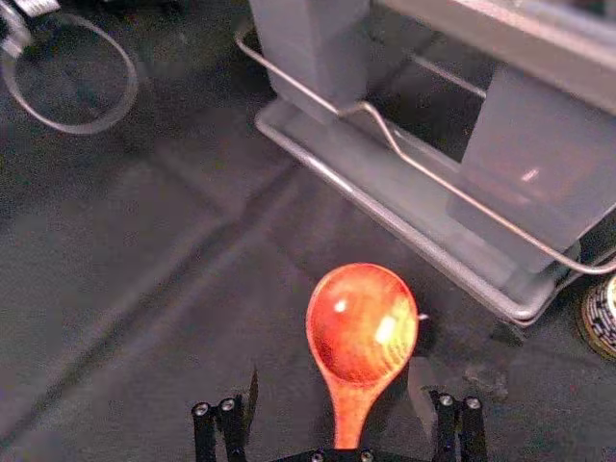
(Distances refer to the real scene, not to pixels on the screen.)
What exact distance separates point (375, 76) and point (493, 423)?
275 millimetres

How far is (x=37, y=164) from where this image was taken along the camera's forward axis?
0.321 meters

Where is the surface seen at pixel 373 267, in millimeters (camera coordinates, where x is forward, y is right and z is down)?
(216, 38, 20)

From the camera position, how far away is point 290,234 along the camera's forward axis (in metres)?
0.267

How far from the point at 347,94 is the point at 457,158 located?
0.102 m

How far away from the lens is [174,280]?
26.1cm

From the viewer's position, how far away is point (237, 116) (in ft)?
1.060

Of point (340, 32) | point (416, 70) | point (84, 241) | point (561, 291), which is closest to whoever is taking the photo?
point (340, 32)

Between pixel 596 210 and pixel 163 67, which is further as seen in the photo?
pixel 163 67

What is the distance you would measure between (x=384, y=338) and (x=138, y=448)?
0.507ft

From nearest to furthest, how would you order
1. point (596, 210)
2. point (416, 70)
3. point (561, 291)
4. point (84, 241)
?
point (596, 210) → point (561, 291) → point (84, 241) → point (416, 70)

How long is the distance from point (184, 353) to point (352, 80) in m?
0.201

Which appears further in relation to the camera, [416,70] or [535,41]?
[416,70]

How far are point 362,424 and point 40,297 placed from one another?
0.233m

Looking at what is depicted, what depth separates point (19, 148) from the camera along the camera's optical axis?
33.1 centimetres

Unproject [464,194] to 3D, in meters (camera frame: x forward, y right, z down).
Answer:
(0.177, 0.074, -0.017)

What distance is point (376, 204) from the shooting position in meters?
0.251

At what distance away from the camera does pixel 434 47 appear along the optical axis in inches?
13.31

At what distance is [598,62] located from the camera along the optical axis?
9.7 centimetres

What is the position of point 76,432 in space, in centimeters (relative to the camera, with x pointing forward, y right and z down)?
(22.3, -13.7, 11.9)

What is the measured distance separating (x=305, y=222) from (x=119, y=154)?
0.173m

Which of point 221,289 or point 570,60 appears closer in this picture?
point 570,60

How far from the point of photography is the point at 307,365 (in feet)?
0.744
